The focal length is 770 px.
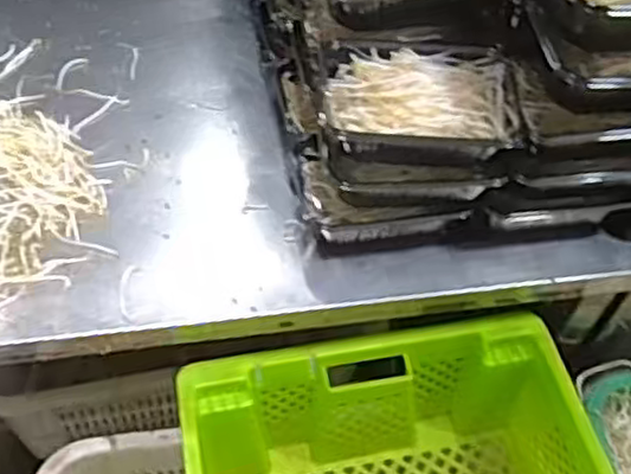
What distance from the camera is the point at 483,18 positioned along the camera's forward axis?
31.18 inches

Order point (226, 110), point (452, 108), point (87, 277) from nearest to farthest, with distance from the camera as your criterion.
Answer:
point (452, 108), point (87, 277), point (226, 110)

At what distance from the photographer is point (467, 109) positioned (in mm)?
702

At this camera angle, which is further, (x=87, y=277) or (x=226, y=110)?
(x=226, y=110)

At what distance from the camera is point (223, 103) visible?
0.948m

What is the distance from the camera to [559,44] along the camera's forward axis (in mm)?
682

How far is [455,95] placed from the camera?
70.5 centimetres

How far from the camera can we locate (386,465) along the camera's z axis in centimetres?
98.0

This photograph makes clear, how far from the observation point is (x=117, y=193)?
33.53 inches

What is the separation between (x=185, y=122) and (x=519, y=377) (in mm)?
521

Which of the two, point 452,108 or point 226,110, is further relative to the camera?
point 226,110

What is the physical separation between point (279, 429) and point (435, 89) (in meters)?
0.464

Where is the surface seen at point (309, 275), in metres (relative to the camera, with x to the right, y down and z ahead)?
(-0.006, 0.037, 0.822)

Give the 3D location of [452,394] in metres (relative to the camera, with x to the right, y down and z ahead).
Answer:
(0.167, 0.186, 0.981)

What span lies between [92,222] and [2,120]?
18.6cm

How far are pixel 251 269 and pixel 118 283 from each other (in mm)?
136

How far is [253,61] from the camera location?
0.999 meters

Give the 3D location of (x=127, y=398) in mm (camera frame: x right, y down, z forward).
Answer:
(-275, 229, 1158)

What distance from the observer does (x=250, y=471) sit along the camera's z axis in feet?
3.129

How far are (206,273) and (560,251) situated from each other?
0.385 metres

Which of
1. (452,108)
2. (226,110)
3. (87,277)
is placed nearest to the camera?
(452,108)

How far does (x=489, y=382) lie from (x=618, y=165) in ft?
1.127

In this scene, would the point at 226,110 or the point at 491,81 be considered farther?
the point at 226,110
